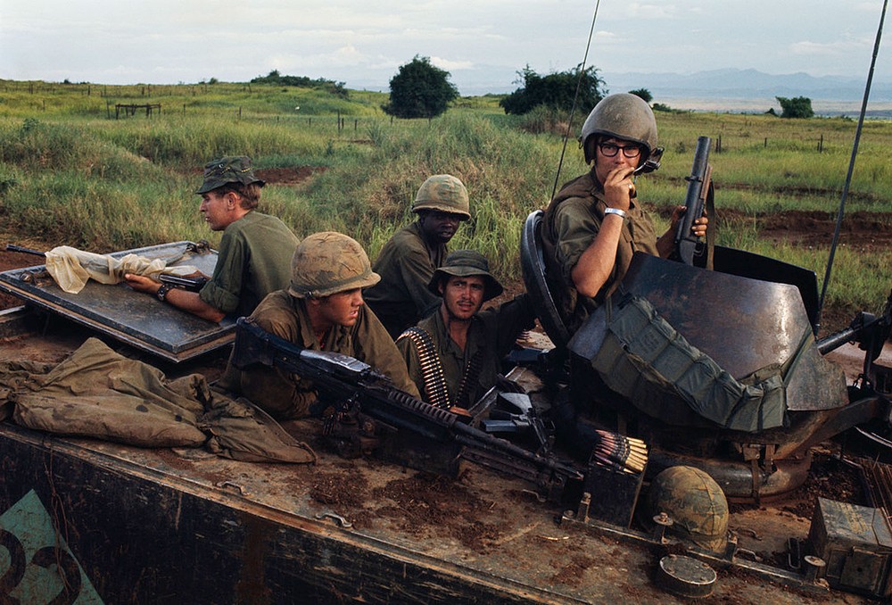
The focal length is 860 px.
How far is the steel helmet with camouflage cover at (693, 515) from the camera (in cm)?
279.9
